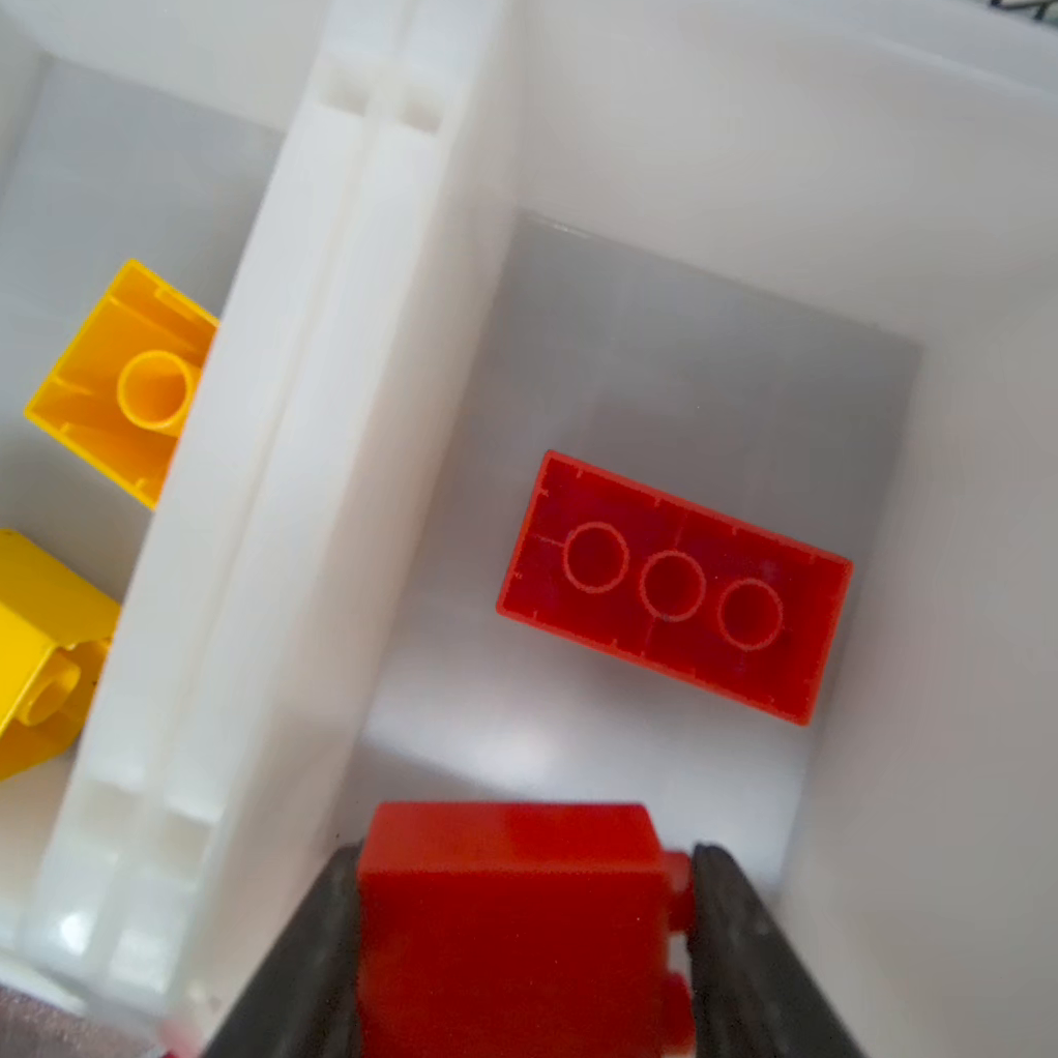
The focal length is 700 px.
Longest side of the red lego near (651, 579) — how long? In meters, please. 0.064 m
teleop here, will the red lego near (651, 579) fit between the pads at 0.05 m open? Yes
